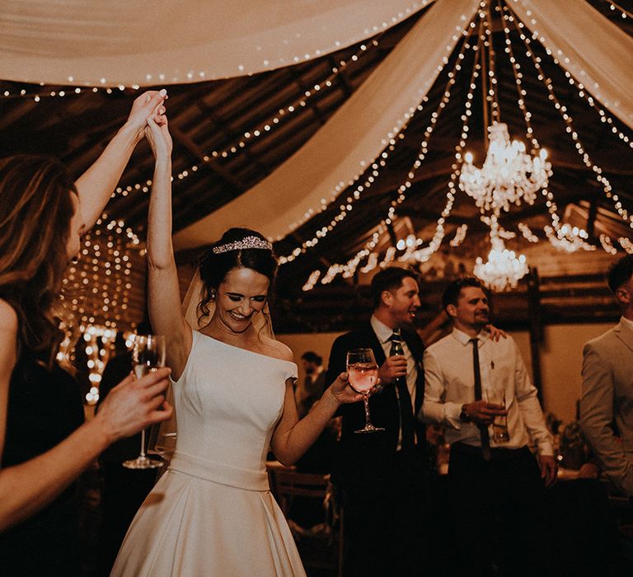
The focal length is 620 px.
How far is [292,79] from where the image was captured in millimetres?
6723

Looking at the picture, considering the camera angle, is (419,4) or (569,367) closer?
(419,4)

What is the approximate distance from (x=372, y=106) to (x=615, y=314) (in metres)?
8.86

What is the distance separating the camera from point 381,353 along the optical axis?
118 inches

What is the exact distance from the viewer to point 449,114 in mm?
9383

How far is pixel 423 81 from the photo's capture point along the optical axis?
9.36ft

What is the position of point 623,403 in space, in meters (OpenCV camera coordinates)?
(1.22, 0.46, 2.46)

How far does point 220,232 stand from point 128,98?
40.3 inches

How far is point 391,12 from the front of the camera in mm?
2322

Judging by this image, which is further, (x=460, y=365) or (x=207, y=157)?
(x=207, y=157)

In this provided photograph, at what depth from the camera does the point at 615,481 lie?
2.37 meters

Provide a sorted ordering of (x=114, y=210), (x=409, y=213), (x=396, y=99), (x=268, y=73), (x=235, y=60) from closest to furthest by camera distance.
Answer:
(x=235, y=60), (x=396, y=99), (x=268, y=73), (x=114, y=210), (x=409, y=213)

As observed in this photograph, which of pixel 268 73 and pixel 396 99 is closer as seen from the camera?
pixel 396 99

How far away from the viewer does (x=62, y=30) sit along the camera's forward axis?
5.55ft

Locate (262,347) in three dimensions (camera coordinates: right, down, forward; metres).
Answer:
(-0.17, 0.18, 1.94)

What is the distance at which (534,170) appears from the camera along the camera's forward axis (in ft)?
18.2

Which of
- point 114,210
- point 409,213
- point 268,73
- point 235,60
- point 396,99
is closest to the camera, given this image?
point 235,60

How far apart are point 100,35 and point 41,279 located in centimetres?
98

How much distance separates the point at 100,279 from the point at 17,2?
597cm

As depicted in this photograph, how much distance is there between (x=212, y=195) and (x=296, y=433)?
6.71 meters

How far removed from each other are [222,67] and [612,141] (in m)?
7.53

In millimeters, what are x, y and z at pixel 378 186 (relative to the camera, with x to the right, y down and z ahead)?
(935, -1529, 9352)

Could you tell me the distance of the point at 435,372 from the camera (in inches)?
118
